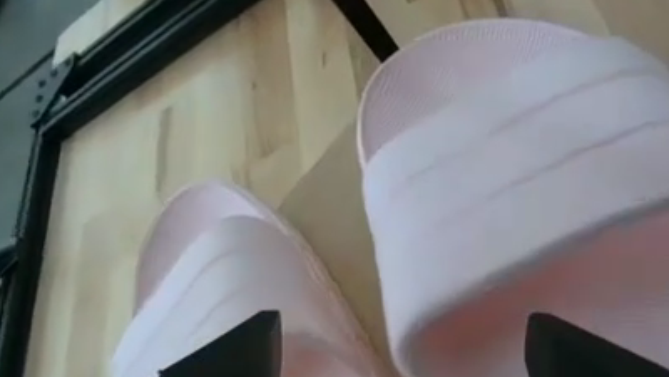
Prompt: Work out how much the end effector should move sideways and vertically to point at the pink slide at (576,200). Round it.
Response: The offset is 4cm right and 2cm up.

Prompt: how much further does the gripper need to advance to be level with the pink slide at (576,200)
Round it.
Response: Approximately 2cm.

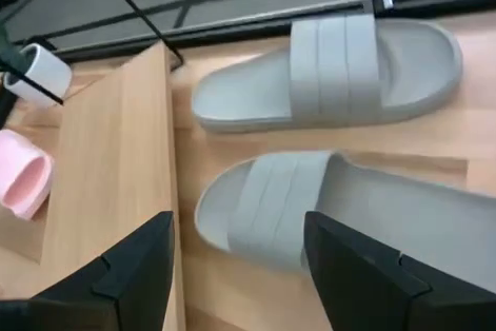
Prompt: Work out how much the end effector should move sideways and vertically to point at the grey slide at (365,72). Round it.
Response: The offset is 11cm right and 3cm up.

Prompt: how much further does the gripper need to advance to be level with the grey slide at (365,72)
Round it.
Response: Approximately 19cm.

